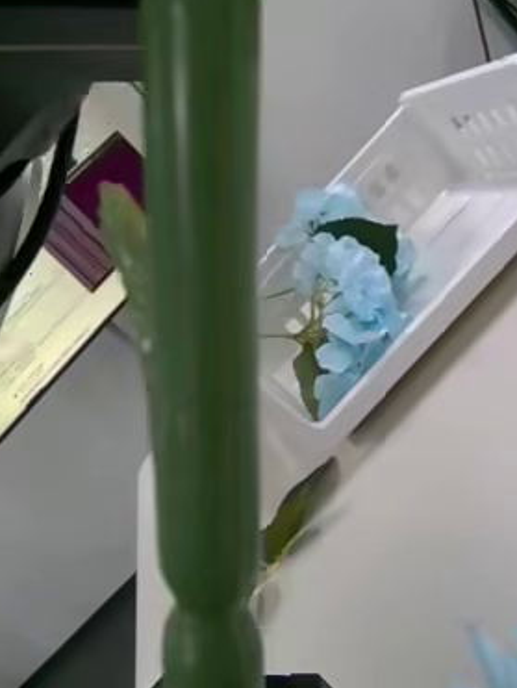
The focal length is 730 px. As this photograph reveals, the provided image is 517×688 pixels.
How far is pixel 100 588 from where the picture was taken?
2657 mm

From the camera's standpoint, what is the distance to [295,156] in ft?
7.50

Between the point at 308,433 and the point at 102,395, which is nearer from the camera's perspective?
the point at 308,433

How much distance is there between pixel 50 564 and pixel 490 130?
2.33 m

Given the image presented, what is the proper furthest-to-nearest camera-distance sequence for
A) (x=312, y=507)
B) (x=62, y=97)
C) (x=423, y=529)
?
(x=312, y=507)
(x=423, y=529)
(x=62, y=97)

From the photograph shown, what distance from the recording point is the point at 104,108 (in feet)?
6.80

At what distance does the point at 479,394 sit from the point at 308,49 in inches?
74.90

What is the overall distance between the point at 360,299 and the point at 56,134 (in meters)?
0.50

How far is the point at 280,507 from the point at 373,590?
146 mm

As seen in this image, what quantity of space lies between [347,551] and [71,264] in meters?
1.61

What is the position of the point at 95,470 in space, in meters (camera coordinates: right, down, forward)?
(-0.561, 0.433, 2.490)

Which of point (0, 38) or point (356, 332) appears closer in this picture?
point (0, 38)

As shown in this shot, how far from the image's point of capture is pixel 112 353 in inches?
92.98

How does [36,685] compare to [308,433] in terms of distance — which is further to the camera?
[36,685]

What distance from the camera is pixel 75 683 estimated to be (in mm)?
2466

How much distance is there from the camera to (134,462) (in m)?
2.51

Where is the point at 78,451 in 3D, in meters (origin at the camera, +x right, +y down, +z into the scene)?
(-0.611, 0.364, 2.457)

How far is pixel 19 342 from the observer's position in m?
1.90

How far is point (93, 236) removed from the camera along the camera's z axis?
201.5 cm

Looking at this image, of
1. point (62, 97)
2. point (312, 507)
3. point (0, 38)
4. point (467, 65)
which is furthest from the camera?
point (467, 65)

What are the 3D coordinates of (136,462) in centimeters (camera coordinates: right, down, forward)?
(-42.3, 40.9, 250.8)

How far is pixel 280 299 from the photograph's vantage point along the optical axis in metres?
0.83

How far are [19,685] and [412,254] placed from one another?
2627 mm
